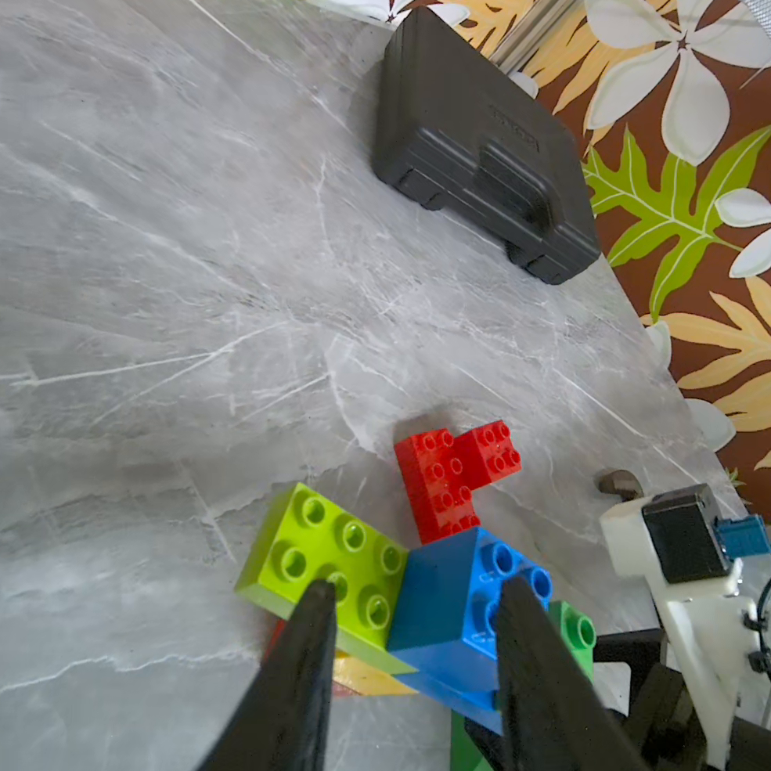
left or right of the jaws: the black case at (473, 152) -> right
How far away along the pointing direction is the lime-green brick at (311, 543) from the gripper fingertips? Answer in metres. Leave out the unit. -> 0.056
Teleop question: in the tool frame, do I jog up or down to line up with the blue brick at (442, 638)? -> down
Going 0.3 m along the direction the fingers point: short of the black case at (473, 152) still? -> Yes.
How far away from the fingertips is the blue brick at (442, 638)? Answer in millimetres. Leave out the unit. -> 68
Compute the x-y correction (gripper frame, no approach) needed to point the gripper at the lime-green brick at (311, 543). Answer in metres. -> left 0.033; down 0.049
